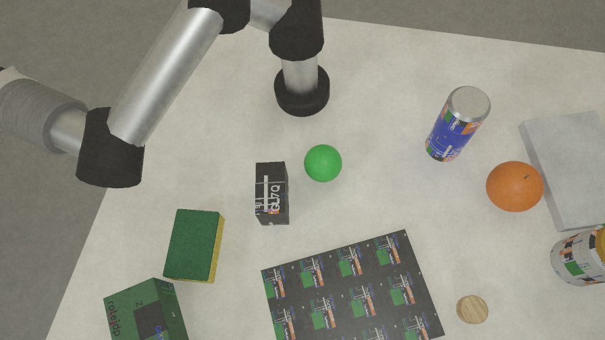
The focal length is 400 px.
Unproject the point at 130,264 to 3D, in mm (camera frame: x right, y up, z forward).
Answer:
(-250, -138, 587)

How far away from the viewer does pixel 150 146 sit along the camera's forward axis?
658mm

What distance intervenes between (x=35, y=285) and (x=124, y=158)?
1.29 meters

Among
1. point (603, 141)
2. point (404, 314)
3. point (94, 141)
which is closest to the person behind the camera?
point (94, 141)

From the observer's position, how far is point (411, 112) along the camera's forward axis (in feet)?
2.15

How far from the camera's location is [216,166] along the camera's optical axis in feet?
2.09

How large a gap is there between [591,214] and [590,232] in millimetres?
96

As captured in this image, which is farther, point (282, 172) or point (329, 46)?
point (329, 46)

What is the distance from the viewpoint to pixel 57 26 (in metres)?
1.86

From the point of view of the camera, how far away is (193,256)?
549 millimetres

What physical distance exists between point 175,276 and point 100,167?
185 millimetres

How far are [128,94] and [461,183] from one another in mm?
471

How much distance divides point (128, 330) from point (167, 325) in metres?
0.05

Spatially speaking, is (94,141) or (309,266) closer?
(94,141)

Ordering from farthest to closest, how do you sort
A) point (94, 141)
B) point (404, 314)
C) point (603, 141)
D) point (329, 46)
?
1. point (329, 46)
2. point (603, 141)
3. point (404, 314)
4. point (94, 141)

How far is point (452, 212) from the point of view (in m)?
0.59

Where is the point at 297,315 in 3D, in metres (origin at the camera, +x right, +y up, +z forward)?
(-0.007, -0.192, 0.533)

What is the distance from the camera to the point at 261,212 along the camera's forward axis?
54.0cm

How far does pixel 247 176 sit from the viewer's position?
0.63 metres

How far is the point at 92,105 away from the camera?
1.69 metres

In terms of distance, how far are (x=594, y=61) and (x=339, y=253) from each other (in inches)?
21.17

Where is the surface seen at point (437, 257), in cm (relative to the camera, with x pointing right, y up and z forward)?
(19.0, -12.3, 56.7)
